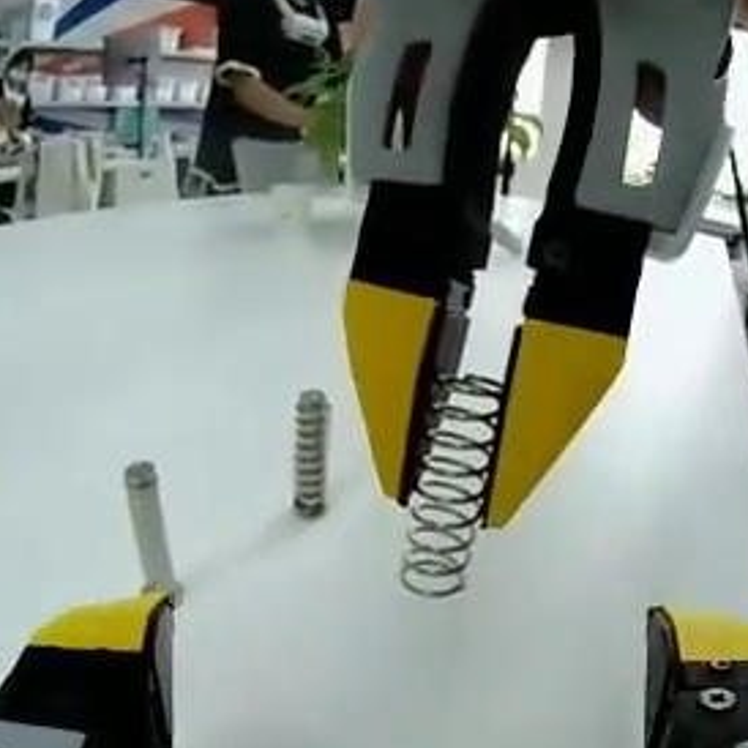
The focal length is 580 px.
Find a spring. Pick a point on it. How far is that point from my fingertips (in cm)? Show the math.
Where the fingertips would meet: at (441, 616), depth: about 11.6 cm
Spring: at (449, 498), depth: about 12.3 cm
Ahead = object depth - fingertip depth = 12.3 - 11.6 = 0.7 cm
Right of the fingertips: about 0.2 cm
Down from the fingertips: about -2.5 cm
Distance = sqrt(ahead^2 + right^2 + down^2) = sqrt(0.7^2 + 0.2^2 + (-2.5)^2) = 2.6 cm
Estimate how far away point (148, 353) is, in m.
0.40
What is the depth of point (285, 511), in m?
0.25
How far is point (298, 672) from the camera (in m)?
0.16
